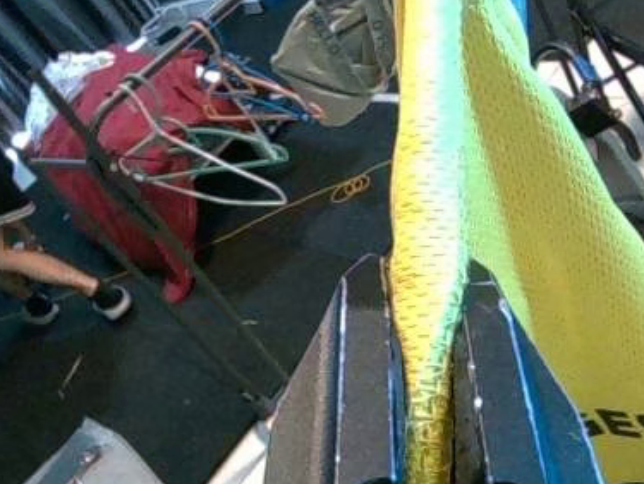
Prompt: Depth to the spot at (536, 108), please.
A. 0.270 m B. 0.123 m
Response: B

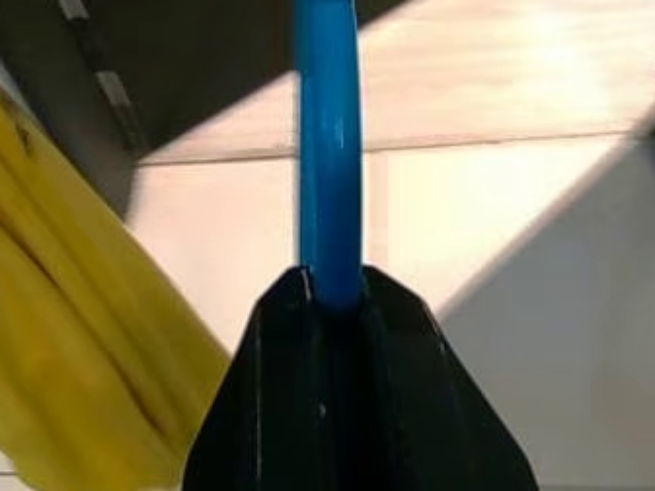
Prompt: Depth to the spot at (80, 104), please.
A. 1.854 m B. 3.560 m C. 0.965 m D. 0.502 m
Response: C

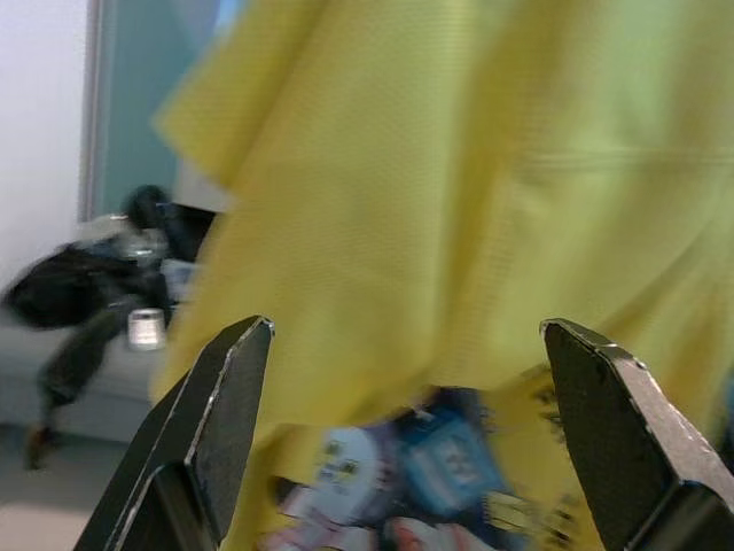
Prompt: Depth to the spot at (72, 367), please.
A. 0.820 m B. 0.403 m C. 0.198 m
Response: A

